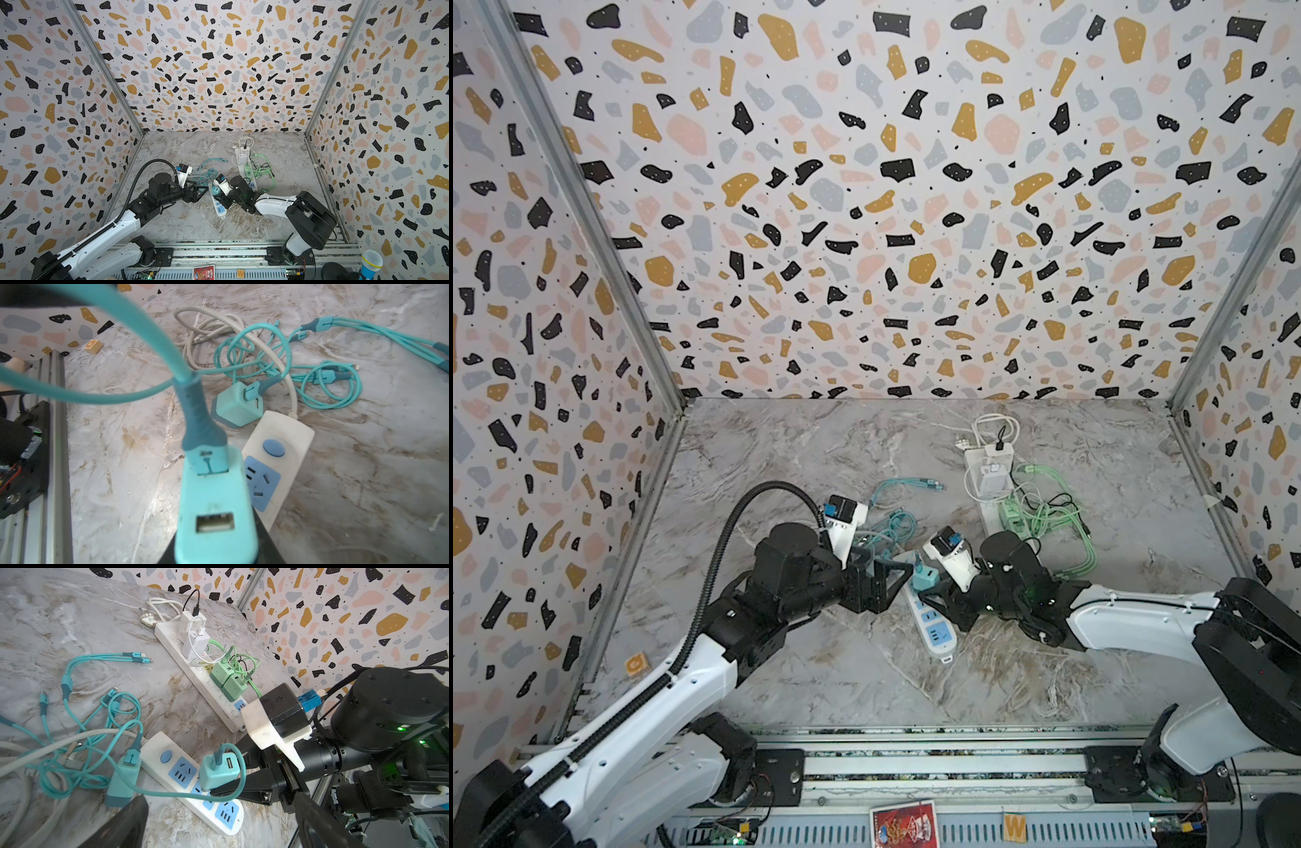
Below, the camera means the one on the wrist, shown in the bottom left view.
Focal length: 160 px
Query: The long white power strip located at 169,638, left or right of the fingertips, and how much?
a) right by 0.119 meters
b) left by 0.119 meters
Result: b) left by 0.119 meters
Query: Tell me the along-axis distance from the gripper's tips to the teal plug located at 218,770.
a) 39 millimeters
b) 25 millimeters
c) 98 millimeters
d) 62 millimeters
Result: d) 62 millimeters
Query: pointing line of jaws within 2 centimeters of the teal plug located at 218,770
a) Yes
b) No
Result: b) No
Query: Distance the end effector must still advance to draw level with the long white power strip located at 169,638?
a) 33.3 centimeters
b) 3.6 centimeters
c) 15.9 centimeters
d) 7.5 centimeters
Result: a) 33.3 centimeters
